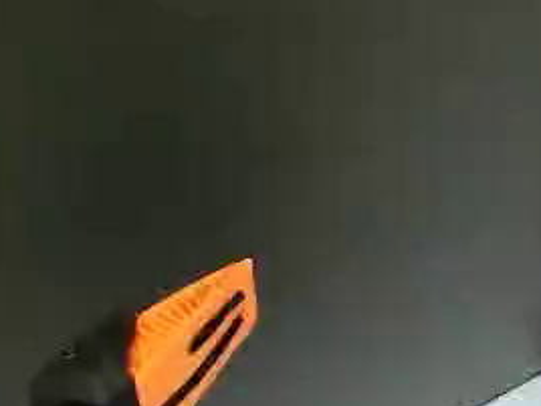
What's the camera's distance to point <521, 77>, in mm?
The camera is 416 mm from point <521, 77>.
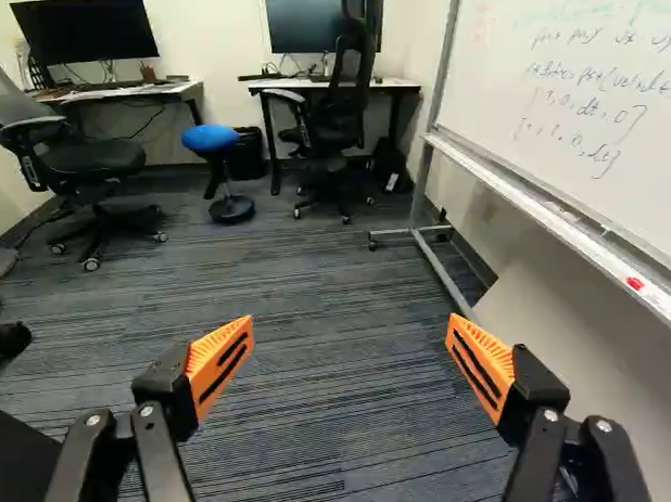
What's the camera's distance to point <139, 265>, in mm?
The camera is 1558 mm from point <139, 265>.
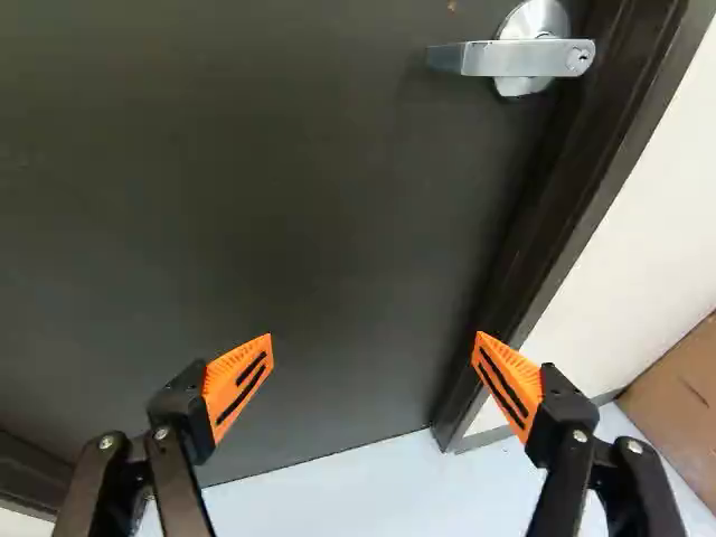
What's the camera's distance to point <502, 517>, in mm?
The camera is 768 mm from point <502, 517>.
